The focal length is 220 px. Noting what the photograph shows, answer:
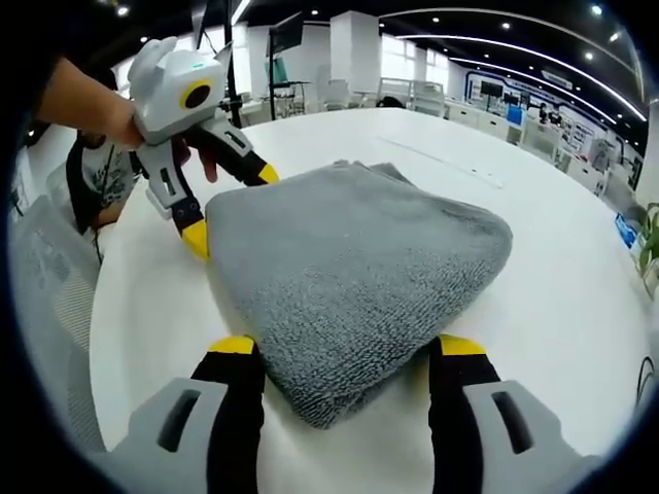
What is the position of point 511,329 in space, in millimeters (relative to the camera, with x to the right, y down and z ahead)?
(127, 64, 113)

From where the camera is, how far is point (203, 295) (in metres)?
0.144

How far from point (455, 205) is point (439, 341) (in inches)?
3.89

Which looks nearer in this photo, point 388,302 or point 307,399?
point 307,399

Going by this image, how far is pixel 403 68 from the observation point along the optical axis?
4.049 m

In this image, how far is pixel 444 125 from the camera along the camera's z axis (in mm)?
681

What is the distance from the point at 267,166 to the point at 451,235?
0.178 metres

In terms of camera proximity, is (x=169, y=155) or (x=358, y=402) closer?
(x=358, y=402)

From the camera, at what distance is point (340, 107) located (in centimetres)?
288.0

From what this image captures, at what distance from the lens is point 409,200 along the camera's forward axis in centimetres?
16.3

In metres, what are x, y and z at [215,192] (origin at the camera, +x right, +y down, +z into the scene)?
(-0.178, -0.071, 0.274)

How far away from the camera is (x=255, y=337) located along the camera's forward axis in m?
0.091

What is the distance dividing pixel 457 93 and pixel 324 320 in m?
7.179

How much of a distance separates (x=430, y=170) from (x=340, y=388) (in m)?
0.335

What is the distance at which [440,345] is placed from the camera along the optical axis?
0.281ft

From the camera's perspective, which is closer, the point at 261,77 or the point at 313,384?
the point at 313,384

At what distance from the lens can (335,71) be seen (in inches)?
128.62
